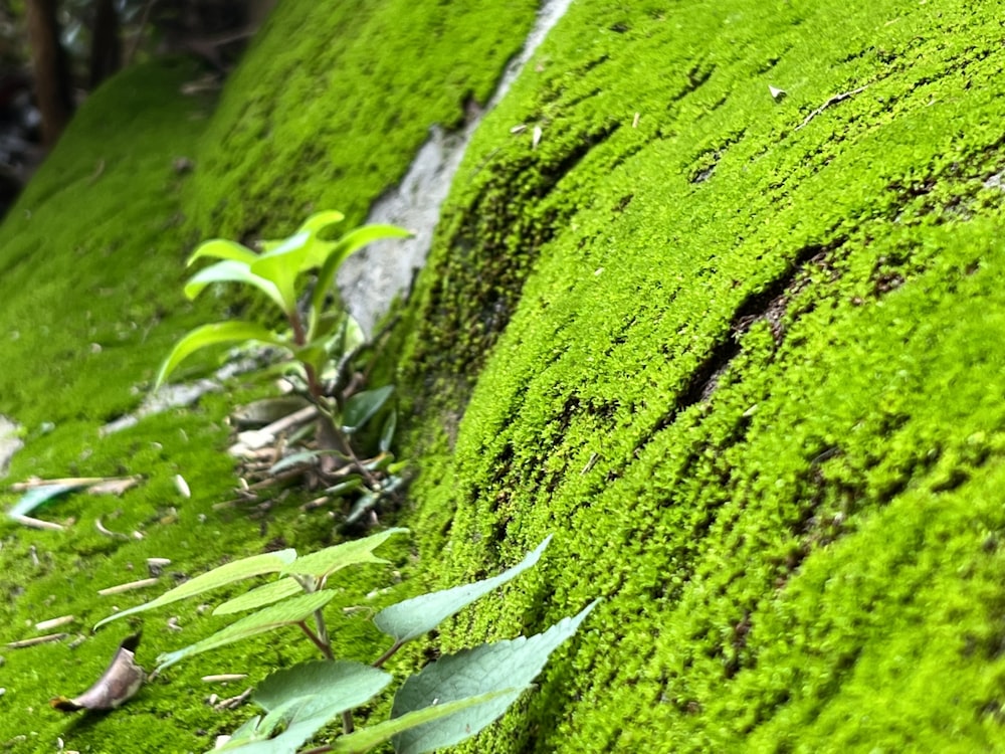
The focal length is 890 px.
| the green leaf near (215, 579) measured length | 4.2 cm |
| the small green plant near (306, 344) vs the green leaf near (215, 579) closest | the green leaf |
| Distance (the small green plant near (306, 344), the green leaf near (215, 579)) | 14.6 cm |
